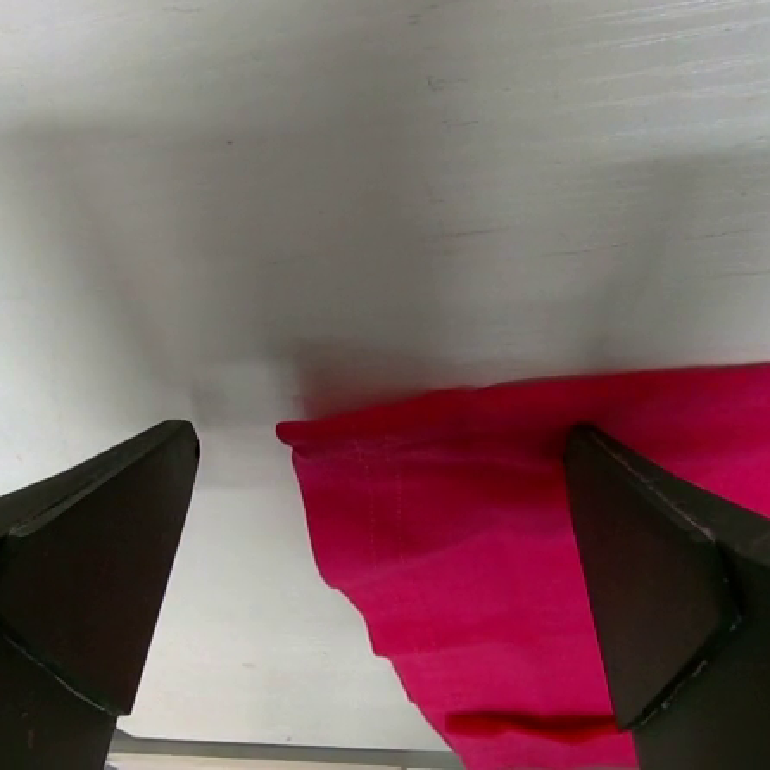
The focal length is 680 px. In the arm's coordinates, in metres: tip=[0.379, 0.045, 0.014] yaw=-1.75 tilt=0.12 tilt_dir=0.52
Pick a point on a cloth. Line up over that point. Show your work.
Cloth: at (435, 501)
Where the gripper would land: (377, 432)
Offset right in the picture ≈ 0.014 m
Offset up in the picture ≈ -0.027 m
Picture right, in the arm's axes = (cos(yaw), sin(yaw)) = (cos(-1.75), sin(-1.75)) = (-0.178, -0.984)
Picture up, in the arm's axes = (-sin(yaw), cos(yaw)) = (0.984, -0.178)
Move = offset right · picture right + offset up · picture up = 0.014 · (-0.178, -0.984) + (-0.027) · (0.984, -0.178) = (-0.029, -0.009) m
New position = tip + move = (0.379, 0.045) + (-0.029, -0.009) = (0.350, 0.036) m
Length of the move = √((-0.029)² + (-0.009)²) = 0.030 m
Lined up already (within 0.02 m)? 0.030 ≥ 0.02, so no
